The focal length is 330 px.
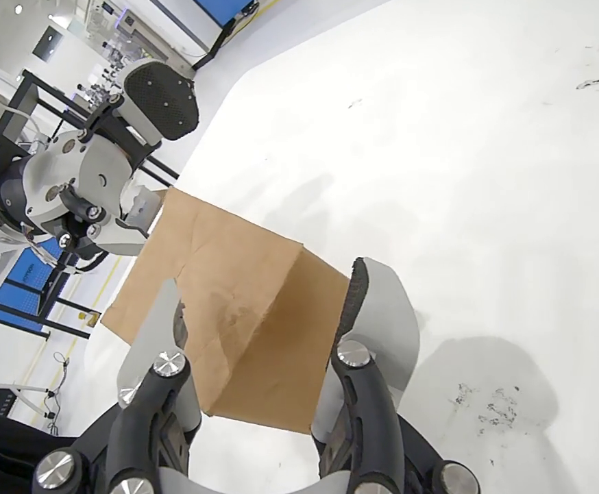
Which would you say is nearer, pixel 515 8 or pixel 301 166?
pixel 515 8

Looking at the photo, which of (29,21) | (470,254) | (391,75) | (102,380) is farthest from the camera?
(29,21)

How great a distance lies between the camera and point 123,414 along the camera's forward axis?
64mm

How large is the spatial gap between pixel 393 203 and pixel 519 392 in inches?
5.14

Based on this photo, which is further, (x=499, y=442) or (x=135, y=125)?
(x=135, y=125)

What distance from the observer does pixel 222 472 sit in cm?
20.5

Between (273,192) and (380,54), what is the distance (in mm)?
162

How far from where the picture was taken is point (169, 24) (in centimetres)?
379.5

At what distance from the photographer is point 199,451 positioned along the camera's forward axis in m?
0.229

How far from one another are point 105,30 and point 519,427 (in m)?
5.322

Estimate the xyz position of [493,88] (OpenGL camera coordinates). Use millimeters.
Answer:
(115, 95, -218)

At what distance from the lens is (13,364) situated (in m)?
3.108

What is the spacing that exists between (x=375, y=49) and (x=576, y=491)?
354 millimetres

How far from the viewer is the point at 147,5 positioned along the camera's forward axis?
364.8cm

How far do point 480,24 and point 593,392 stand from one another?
250 mm

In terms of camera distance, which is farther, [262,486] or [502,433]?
[262,486]

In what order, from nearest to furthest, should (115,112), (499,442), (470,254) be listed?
1. (499,442)
2. (470,254)
3. (115,112)

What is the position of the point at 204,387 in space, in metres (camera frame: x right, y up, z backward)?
(-0.039, -0.055, -0.120)

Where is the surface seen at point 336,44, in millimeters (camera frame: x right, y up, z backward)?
(37, 227, -403)

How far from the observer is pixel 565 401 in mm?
121

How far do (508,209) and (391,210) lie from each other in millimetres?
69

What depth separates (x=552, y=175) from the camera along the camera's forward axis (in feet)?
0.549

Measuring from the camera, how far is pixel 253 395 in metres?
0.123
